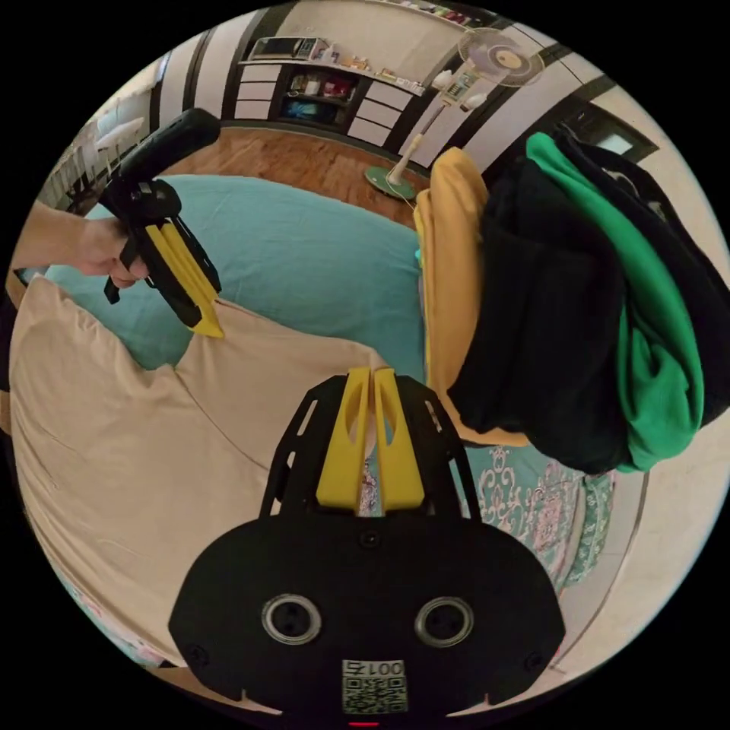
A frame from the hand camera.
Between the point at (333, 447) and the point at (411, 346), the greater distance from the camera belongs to the point at (411, 346).
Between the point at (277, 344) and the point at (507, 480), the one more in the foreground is the point at (277, 344).
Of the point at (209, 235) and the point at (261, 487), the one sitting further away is the point at (209, 235).
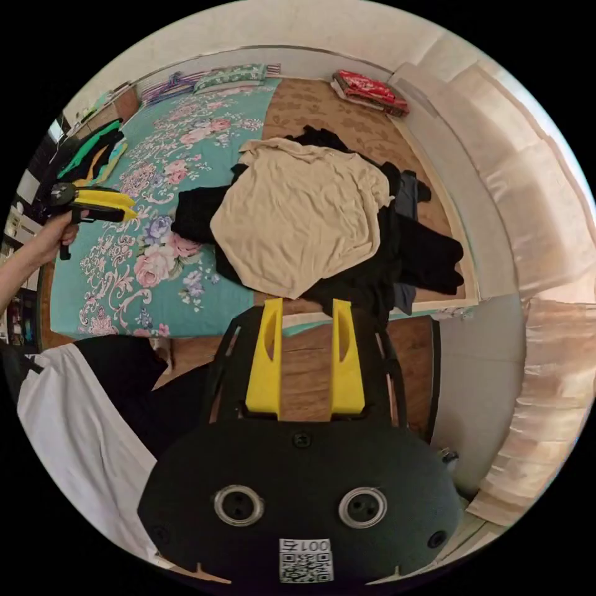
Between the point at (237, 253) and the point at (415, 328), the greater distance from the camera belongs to the point at (415, 328).
